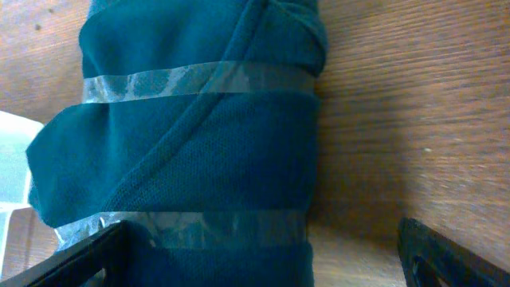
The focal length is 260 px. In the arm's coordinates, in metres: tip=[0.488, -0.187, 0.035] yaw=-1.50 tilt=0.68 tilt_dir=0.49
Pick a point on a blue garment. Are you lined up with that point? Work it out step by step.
Blue garment: pixel (209, 151)
Spot straight below the gripper: (252, 237)
Error right in the image ≈ -0.011 m
Error up in the image ≈ 0.030 m
Image right, in the arm's axes = (cos(yaw), sin(yaw)) = (cos(-1.50), sin(-1.50)) = (0.071, -0.997)
Image up, in the arm's axes = (-sin(yaw), cos(yaw)) = (0.997, 0.071)
Move = error right × image right + error up × image up = -0.011 × (0.071, -0.997) + 0.030 × (0.997, 0.071) = (0.029, 0.013) m
Target = tip + move = (0.488, -0.187) + (0.029, 0.013) = (0.517, -0.174) m
Length of the move = √(0.029² + 0.013²) = 0.032 m
Lined up (within 0.02 m)? 0.032 ≥ 0.02, so no
